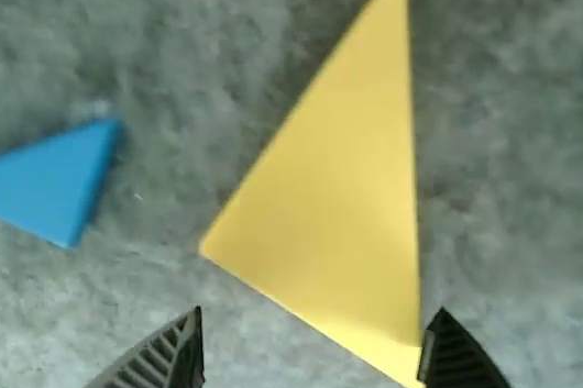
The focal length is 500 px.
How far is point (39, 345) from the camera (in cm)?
15.0
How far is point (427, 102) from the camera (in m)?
0.112
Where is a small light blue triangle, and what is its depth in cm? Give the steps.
Location: (43, 188)
Opposite edges: (25, 146), (63, 248)
Size in pixels = sqrt((63 - 25)^2 + (248 - 146)^2) = 109 px
Actual size: about 2.6 cm
Depth = focal length * actual size / size in pixels = 500 * 2.6 / 109 = 11.9 cm
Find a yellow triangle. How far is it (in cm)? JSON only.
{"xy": [345, 215], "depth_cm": 12.0}
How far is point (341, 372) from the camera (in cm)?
14.4
